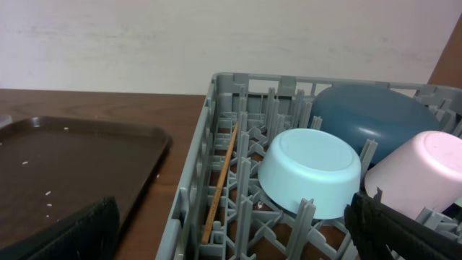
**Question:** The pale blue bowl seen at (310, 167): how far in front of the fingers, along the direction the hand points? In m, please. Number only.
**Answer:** 0.134

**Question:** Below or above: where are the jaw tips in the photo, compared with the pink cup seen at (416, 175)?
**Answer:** below

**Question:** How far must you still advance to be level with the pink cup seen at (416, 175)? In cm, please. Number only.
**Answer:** 11.2

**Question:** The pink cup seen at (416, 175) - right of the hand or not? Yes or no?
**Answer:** yes

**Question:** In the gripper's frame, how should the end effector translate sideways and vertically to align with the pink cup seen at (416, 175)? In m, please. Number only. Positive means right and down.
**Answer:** (0.178, 0.061)

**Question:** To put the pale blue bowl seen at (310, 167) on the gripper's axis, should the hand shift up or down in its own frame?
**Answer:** down

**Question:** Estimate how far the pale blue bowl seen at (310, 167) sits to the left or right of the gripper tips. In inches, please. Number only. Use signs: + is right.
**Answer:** 3.3

